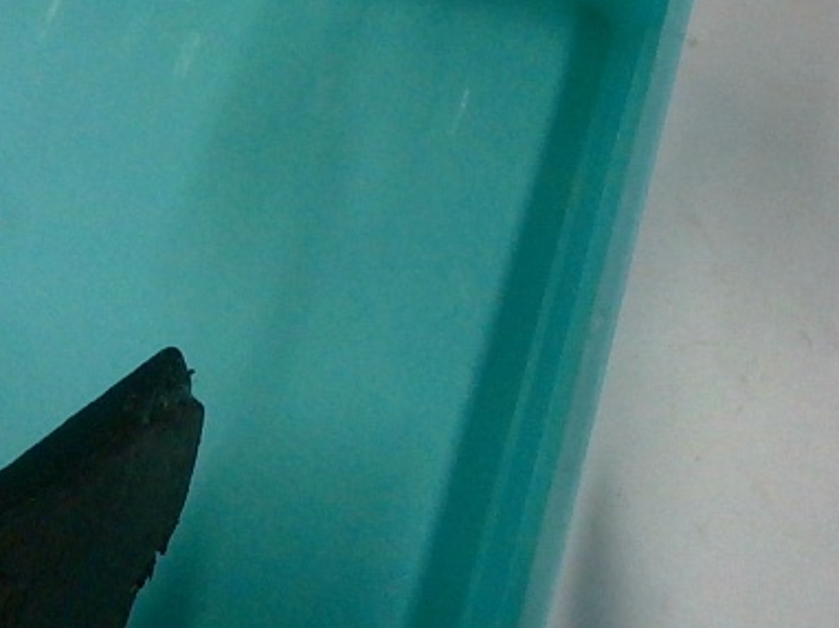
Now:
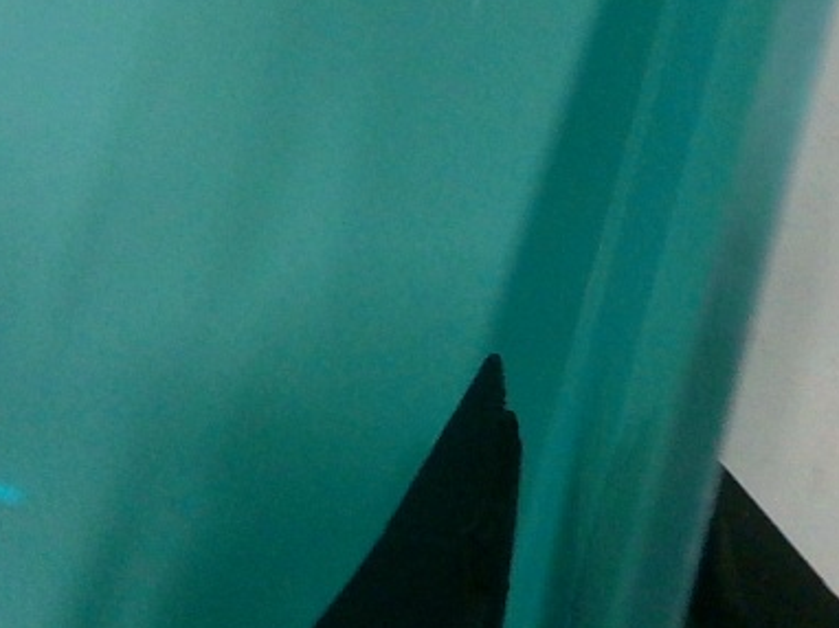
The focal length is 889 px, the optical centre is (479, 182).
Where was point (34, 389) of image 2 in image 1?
hidden
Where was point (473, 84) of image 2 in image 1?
[467, 305]
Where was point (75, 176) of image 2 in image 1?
hidden
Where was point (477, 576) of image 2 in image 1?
on the gripper
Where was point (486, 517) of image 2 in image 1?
on the gripper
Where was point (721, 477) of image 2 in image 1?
on the gripper
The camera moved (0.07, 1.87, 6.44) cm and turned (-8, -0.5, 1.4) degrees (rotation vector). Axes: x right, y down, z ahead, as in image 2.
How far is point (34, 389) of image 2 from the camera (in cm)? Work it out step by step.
Same point in image 1: hidden, so can't triangulate
Estimated depth: about 17.3 cm
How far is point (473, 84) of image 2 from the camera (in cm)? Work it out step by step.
Same point in image 1: (467, 305)
Lens distortion: small
With the camera's turn undone = (467, 305) rotated by (8, 0.5, -1.4) degrees = (476, 180)
Shift in y = 180 - 84 = 96 px
Pixels from centre = 180 - 182 = -2 px
Depth = (focal length * move down - pixels from centre * move ahead) / shift = (889 * 1.87 - (-2) * 6.44) / 96 = (1662.43 - (-12.88)) / 96 = 1675.31 / 96 = 17.5 cm
